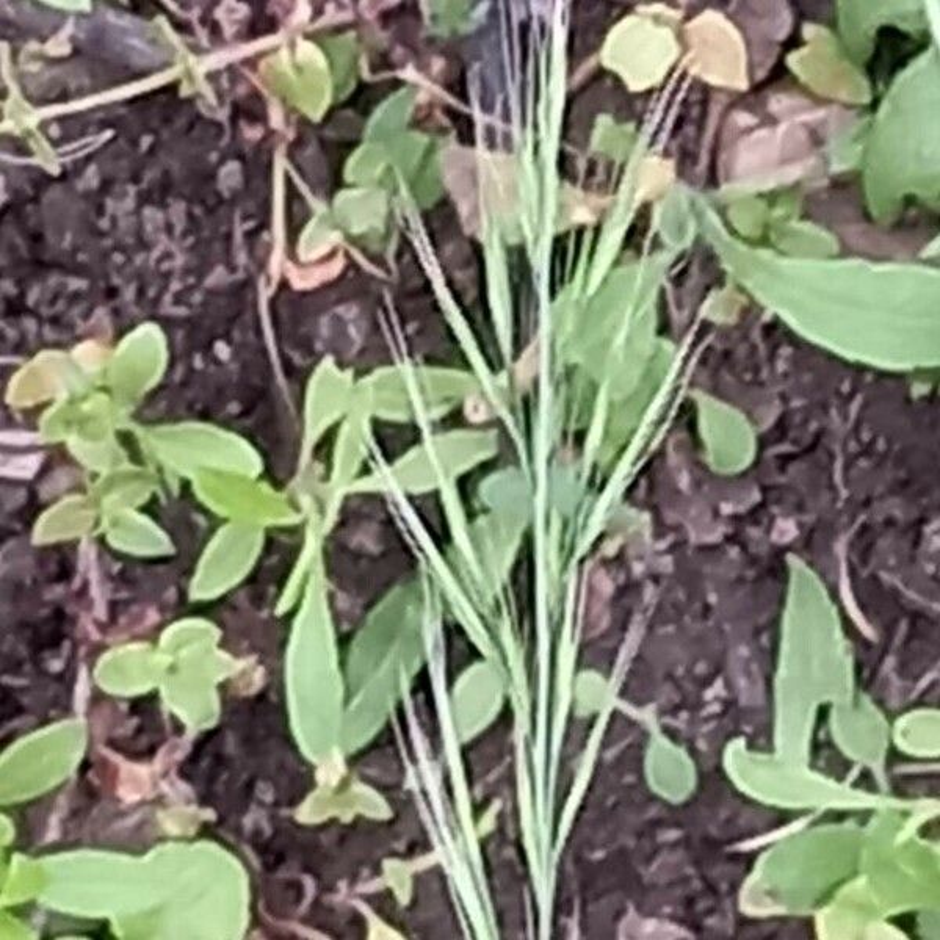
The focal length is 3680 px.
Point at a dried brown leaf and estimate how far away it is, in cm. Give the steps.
Position in the image: (716, 50)
Edge pixels: (697, 16), (737, 90)
Apparent size = sqrt((737 - 697)**2 + (90 - 16)**2) = 84 px
Physical size ~ 1.2 cm
Distance from the camera = focal length * physical size / apparent size = 3680 * 1.2 / 84 = 52.6 cm
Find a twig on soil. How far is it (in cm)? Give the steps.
Position in the image: (848, 586)
Edge pixels: (842, 535), (868, 641)
Apparent size = sqrt((868 - 842)**2 + (641 - 535)**2) = 109 px
Physical size ~ 1.5 cm
Distance from the camera = focal length * physical size / apparent size = 3680 * 1.5 / 109 = 50.6 cm
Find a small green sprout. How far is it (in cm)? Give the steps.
Position in the image: (118, 439)
Edge pixels: (74, 348), (171, 552)
Apparent size = sqrt((171 - 74)**2 + (552 - 348)**2) = 226 px
Physical size ~ 3.1 cm
Distance from the camera = focal length * physical size / apparent size = 3680 * 3.1 / 226 = 50.5 cm
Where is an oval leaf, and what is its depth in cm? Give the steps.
Position in the image: (314, 674)
Edge pixels: (317, 560), (317, 763)
Apparent size = 763 - 560 = 203 px
Physical size ~ 2.8 cm
Distance from the camera = focal length * physical size / apparent size = 3680 * 2.8 / 203 = 50.8 cm
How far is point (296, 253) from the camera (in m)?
0.512
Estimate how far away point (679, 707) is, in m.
0.501
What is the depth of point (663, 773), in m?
0.498
